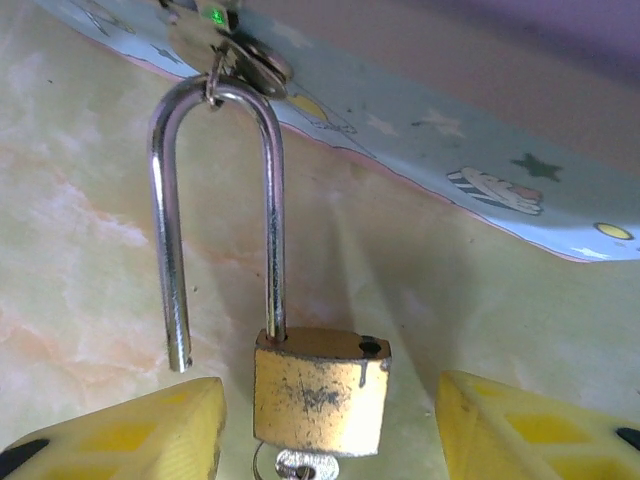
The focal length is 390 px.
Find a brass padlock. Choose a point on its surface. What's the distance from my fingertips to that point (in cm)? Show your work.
Where the fingertips would meet: at (330, 393), depth: about 9.3 cm
Brass padlock: at (320, 395), depth: about 8.5 cm
Forward = object depth - fingertip depth = 8.5 - 9.3 = -0.8 cm
Right of the fingertips: about -0.2 cm
Down from the fingertips: about -0.3 cm
Total distance = sqrt(forward^2 + right^2 + down^2) = sqrt((-0.8)^2 + (-0.2)^2 + (-0.3)^2) = 0.9 cm
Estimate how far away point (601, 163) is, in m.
0.04
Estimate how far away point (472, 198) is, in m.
0.08
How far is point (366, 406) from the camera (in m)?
0.08
